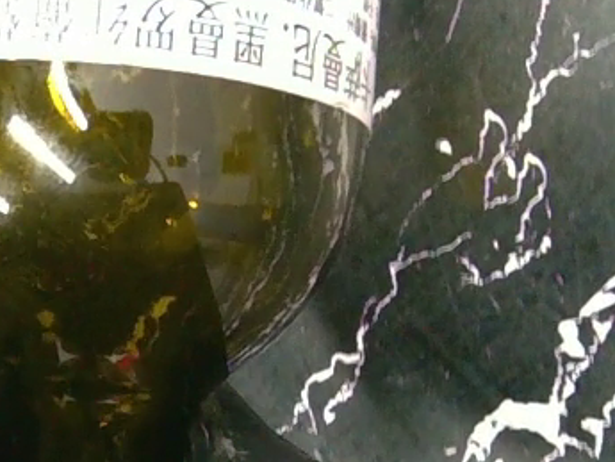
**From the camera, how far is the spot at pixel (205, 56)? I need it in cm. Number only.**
8.4

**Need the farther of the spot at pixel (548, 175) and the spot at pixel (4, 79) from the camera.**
spot at pixel (548, 175)

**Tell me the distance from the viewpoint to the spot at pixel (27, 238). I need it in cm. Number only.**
8.4

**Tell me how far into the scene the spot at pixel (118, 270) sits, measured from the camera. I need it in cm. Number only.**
8.8

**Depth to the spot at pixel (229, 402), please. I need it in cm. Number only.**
11.9

